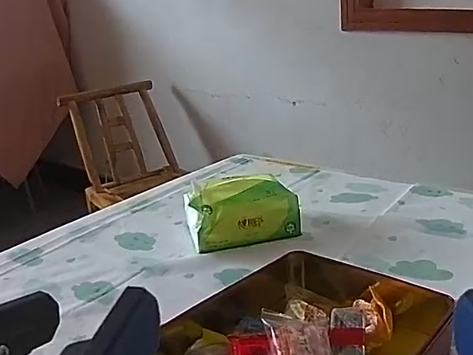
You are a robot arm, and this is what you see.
Q: What is the real-world size of the green tissue pack at its longest?
A: 13.9 cm
Q: How wide does the green tissue pack measure?
A: 8.7 cm
